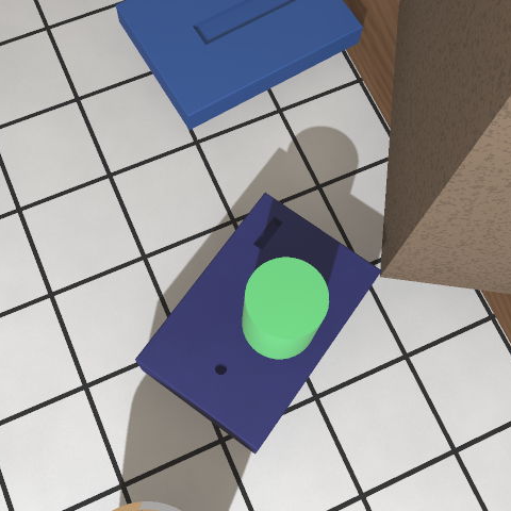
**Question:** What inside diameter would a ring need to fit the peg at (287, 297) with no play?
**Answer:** about 3 cm

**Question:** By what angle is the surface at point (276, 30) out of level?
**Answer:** about 0 degrees

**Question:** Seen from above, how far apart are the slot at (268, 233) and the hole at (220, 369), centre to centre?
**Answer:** about 6 cm

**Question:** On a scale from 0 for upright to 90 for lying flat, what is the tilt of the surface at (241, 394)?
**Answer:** about 90 degrees

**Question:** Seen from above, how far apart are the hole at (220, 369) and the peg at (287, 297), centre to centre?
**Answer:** about 3 cm

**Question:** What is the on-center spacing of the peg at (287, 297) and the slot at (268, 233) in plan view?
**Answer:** about 4 cm

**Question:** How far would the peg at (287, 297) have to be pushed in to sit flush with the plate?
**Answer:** about 4 cm

